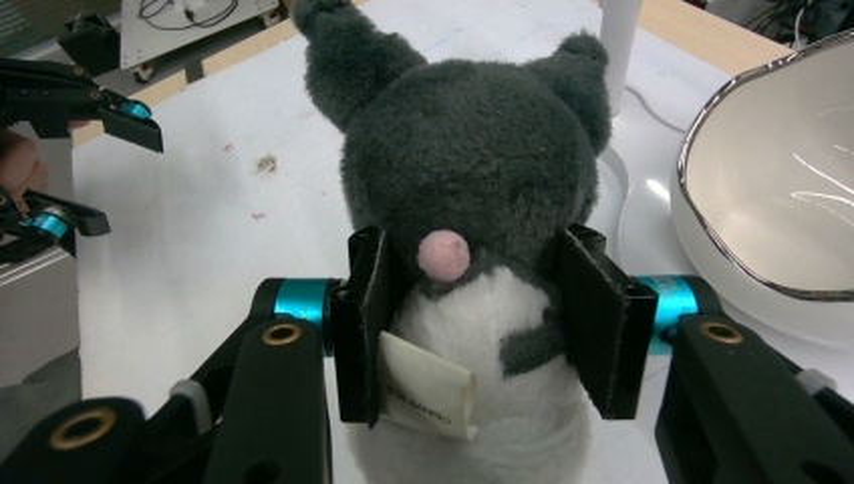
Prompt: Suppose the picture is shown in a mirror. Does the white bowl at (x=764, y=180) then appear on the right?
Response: No.

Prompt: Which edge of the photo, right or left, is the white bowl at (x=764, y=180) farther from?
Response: Left.

